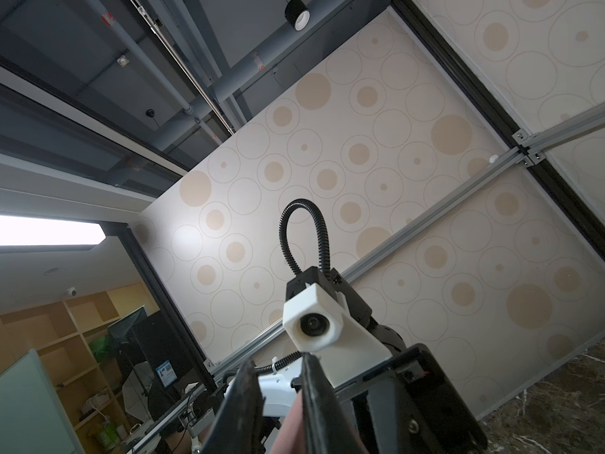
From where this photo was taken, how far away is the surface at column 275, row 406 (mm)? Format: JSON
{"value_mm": 351}
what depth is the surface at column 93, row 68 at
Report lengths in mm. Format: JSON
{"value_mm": 2010}
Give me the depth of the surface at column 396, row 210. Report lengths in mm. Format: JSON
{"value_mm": 732}
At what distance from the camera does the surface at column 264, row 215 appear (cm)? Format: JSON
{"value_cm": 74.1}
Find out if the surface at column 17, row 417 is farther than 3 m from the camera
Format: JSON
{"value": false}
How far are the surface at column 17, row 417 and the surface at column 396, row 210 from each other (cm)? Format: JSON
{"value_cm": 284.7}
